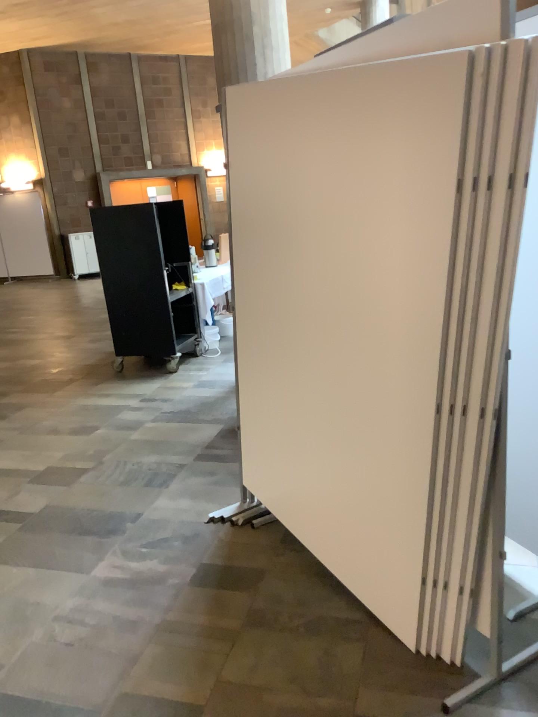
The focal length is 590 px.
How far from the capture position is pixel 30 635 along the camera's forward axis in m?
2.22

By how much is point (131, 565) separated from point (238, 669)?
2.64 feet

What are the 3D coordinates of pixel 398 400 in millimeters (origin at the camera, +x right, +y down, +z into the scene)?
(387, 134, 1800)

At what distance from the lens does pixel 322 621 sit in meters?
2.15

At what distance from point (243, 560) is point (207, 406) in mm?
2040

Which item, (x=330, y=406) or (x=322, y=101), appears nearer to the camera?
(x=322, y=101)

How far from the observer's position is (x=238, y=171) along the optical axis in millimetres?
2301

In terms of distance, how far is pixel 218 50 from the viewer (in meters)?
4.14

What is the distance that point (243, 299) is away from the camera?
2535 mm

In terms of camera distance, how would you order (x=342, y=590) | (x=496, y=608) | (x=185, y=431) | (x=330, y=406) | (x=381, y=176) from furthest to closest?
(x=185, y=431), (x=342, y=590), (x=330, y=406), (x=496, y=608), (x=381, y=176)

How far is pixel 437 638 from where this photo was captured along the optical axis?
1923 millimetres

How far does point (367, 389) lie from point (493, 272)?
600mm

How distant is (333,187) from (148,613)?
1.71 metres

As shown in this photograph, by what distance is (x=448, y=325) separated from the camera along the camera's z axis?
1577mm

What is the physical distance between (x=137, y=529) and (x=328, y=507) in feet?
3.56

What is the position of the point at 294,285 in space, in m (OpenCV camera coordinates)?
(0.09, -0.26, 2.16)

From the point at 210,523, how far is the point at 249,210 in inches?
58.8

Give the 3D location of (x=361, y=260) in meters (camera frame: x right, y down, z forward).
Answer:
(0.28, -0.29, 1.81)

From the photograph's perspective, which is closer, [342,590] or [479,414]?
[479,414]

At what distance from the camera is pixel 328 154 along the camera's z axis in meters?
1.84

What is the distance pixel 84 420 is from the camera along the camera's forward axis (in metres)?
4.45

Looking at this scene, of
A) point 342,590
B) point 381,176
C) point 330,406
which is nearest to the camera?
point 381,176

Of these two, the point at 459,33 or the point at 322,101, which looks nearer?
the point at 459,33
